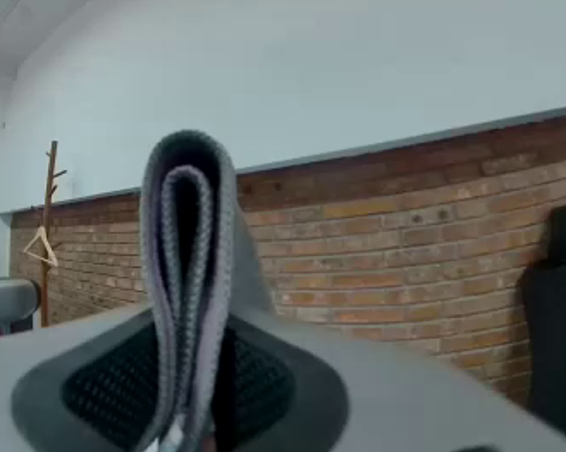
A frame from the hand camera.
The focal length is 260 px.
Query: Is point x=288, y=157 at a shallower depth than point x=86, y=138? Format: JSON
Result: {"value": true}
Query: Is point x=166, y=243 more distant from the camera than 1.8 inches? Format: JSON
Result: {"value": true}
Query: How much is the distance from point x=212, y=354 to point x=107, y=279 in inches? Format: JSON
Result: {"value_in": 57.7}
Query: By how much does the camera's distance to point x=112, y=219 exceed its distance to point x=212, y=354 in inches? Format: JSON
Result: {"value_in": 44.2}
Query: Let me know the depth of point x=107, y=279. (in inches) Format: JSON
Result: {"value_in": 47.4}
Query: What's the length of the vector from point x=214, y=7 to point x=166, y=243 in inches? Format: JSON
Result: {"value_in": 51.5}
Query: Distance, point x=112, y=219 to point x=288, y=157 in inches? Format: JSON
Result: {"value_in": 40.2}
